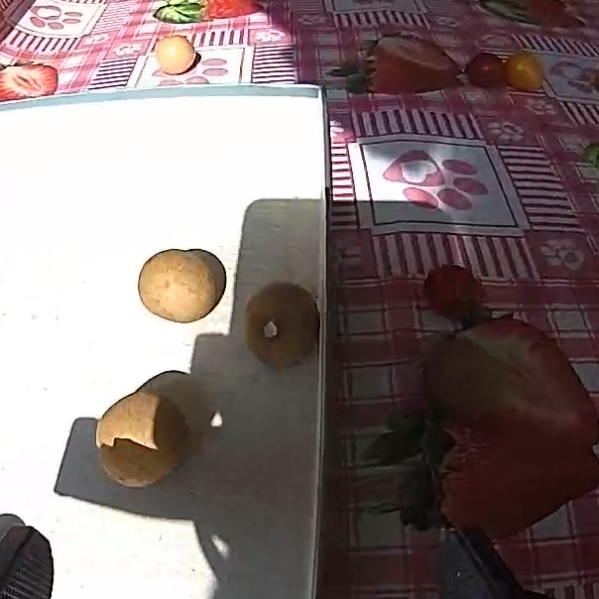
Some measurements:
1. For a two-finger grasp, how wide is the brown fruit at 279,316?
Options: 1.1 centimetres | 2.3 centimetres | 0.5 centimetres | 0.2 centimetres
2.3 centimetres
